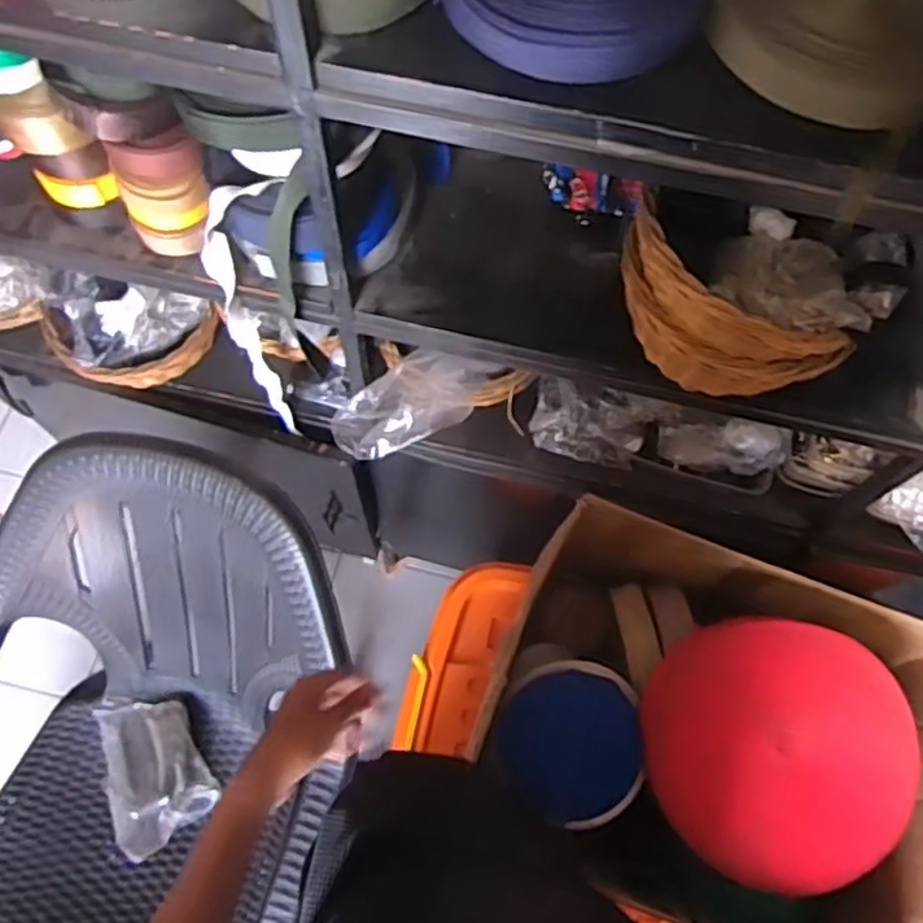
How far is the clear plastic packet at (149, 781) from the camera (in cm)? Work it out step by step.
Edge pixels: (138, 702), (138, 864)
Real size ≈ 24.3 cm
Apparent size = 864 − 702 = 162 px
Focal length ≈ 770 px
Distance from the camera = focal length × real size ÷ apparent size = 770 × 24.3 ÷ 162 = 115.5 cm
